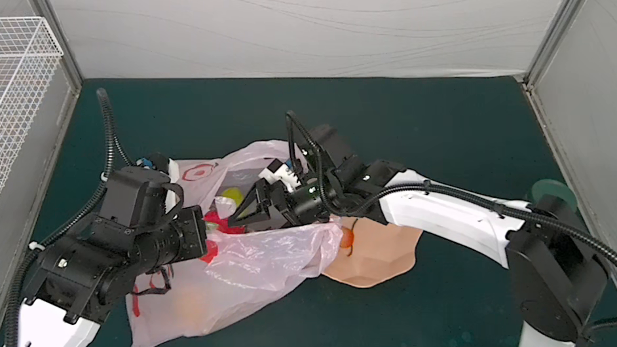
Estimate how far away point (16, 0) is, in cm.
101.7
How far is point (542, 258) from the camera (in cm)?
47.7
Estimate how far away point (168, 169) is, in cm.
66.6
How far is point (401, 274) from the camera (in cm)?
84.5
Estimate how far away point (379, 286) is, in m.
0.831
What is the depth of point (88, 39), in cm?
117.9
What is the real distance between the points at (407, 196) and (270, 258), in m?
0.231
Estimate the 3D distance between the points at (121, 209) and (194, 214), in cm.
12.7
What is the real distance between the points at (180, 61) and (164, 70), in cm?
5.5
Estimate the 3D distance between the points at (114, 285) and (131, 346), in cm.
40.8
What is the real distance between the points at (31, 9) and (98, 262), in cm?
81.7
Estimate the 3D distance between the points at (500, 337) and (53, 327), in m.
0.729
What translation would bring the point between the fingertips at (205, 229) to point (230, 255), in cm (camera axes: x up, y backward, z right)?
-3.4, 2.0, 4.0
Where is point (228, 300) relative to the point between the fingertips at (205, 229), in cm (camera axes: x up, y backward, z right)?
-9.8, 2.6, 3.9
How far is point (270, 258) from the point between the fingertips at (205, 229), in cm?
10.9
